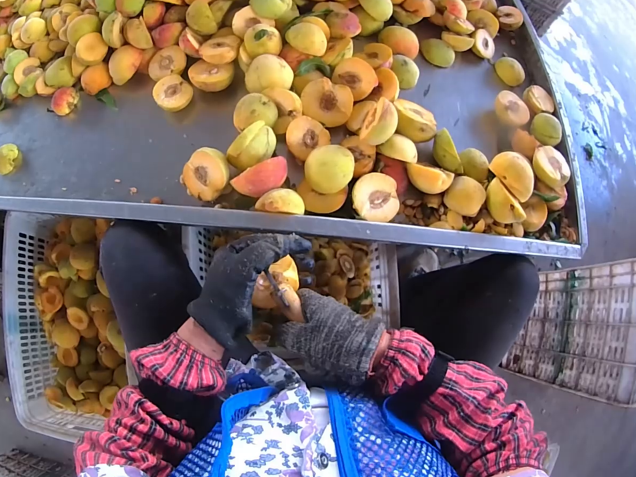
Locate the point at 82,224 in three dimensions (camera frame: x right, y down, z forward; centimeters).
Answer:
(-49.2, -3.0, 56.4)

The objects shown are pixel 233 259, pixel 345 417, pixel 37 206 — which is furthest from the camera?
pixel 37 206

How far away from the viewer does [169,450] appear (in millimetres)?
262

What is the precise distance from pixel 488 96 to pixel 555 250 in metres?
0.294

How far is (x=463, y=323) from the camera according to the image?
483 mm

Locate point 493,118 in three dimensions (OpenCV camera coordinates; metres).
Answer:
(0.315, -0.207, 0.496)

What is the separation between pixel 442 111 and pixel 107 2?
1.913 feet

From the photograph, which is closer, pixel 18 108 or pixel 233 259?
pixel 233 259

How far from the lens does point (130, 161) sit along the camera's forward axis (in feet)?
1.373

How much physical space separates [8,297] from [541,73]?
1.220 metres

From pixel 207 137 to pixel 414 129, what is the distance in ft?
0.949

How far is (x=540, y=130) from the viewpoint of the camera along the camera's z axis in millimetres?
455

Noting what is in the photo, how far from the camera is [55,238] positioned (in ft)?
2.107

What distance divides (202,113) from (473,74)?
49.1 centimetres

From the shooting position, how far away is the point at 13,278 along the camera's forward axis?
19.44 inches

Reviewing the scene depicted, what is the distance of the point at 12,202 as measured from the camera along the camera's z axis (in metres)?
0.336

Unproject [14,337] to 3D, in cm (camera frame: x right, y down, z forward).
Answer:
(-65.9, 22.5, 47.1)

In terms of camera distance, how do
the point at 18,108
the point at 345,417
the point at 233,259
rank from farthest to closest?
1. the point at 18,108
2. the point at 233,259
3. the point at 345,417

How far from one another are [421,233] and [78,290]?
0.666 meters

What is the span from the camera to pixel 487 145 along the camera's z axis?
1.606ft

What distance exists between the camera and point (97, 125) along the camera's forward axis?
1.424 ft

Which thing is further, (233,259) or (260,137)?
(260,137)
